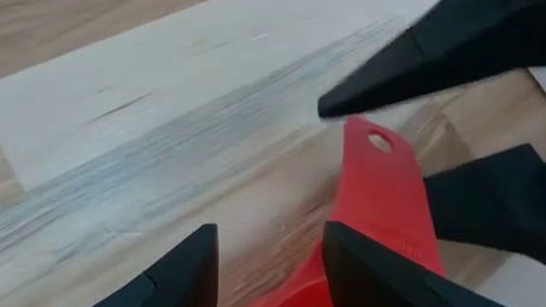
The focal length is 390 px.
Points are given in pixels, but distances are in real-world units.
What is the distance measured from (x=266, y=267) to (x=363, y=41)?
140 mm

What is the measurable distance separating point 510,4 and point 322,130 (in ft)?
0.336

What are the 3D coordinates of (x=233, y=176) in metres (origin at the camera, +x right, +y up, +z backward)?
(-0.018, -0.010, -0.173)

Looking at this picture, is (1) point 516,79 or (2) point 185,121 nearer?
(2) point 185,121

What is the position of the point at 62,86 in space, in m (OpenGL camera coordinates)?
(-0.085, 0.027, -0.152)

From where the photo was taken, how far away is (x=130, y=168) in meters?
0.154

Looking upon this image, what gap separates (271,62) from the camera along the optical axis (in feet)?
0.658

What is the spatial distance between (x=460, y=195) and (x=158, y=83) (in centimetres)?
13.5

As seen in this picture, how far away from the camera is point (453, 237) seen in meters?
0.163

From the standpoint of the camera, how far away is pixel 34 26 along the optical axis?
6.10 inches

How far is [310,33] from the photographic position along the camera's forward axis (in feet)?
0.710

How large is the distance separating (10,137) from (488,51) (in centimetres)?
15.9

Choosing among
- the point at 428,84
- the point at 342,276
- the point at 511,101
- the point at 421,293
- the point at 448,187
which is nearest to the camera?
the point at 421,293

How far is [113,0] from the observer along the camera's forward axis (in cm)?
17.3

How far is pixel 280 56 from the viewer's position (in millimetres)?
204

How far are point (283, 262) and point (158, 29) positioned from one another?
11.9 cm

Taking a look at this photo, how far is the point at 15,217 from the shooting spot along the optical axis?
12.9 cm

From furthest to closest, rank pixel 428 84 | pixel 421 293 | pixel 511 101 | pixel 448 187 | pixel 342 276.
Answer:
pixel 511 101 > pixel 448 187 > pixel 428 84 > pixel 342 276 > pixel 421 293

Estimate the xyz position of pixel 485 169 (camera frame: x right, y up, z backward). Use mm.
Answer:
(84, -7, -165)

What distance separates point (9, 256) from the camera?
0.408 feet

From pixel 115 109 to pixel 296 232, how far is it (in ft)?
0.311

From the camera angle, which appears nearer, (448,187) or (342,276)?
(342,276)

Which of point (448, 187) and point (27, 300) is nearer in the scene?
point (27, 300)
